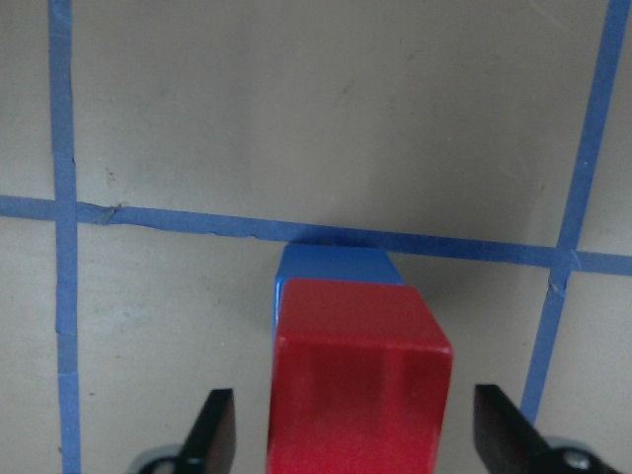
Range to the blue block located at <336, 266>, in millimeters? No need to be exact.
Around 188 mm
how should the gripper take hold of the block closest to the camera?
close evenly on its left and right sides
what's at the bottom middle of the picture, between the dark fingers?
a red block
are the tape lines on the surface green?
no, the tape is blue
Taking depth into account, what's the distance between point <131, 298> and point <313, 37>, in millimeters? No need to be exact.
Around 149 mm
